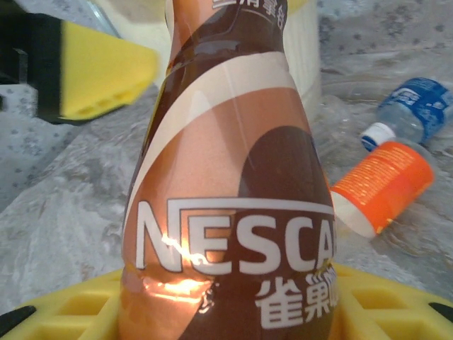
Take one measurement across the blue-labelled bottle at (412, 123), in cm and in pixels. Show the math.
Physical size ≈ 6.2 cm
Edge pixels: (386, 98), (428, 139)
Size in pixels = √((428 - 386)² + (139 - 98)²) = 59 px
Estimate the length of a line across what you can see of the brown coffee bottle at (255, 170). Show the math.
Physical size ≈ 4.3 cm
Edge pixels: (136, 170), (322, 170)
Size in pixels = 322 - 136 = 186 px
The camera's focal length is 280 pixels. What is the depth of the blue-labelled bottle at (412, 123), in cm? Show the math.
Distance from the camera = focal length × physical size / size in pixels = 280 × 6.2 / 59 = 29.4 cm
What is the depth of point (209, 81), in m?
0.060
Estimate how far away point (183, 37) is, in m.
0.069
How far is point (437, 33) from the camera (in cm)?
42.3
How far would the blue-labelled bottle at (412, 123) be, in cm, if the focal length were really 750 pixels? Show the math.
Distance from the camera = focal length × physical size / size in pixels = 750 × 6.2 / 59 = 78.8 cm
